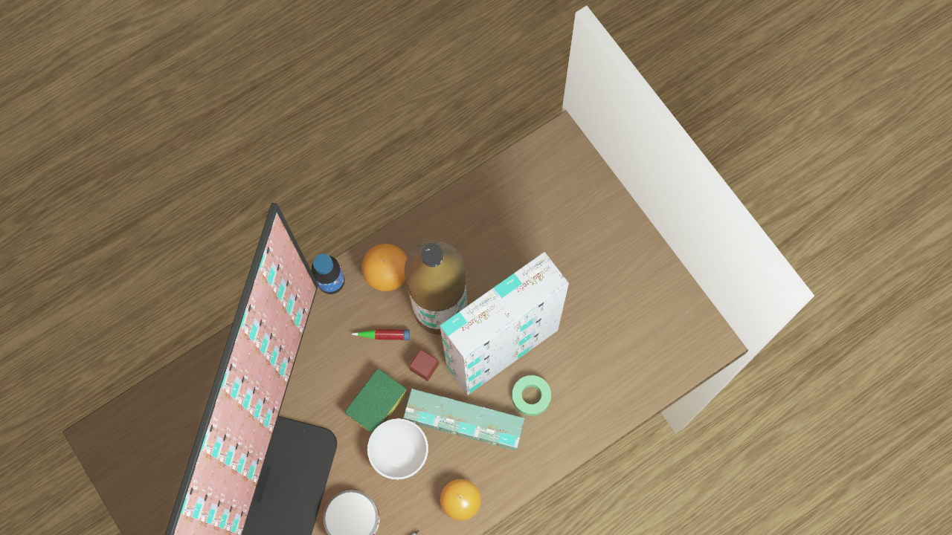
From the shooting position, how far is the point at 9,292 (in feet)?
9.558

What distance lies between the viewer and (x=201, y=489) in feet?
4.944

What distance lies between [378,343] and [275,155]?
1131 mm

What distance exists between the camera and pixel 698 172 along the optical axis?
1.730m

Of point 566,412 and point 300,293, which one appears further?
point 566,412

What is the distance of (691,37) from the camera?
308.0 centimetres

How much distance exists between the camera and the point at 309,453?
6.363 ft

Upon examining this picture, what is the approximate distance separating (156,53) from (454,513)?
5.585 feet

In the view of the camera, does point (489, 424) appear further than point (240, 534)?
Yes

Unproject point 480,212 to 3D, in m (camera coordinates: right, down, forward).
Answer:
(0.008, -0.093, 2.060)

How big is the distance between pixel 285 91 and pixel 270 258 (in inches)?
61.29

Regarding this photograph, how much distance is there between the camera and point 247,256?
2.932 m

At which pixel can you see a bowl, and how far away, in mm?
[397, 449], 1946 mm

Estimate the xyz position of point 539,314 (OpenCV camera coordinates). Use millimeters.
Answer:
(93, 69, 1784)

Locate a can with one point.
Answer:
[351, 514]

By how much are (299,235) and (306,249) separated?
4.0cm

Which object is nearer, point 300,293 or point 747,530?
point 300,293

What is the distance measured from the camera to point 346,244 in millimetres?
2937

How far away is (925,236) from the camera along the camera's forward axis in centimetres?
292.7
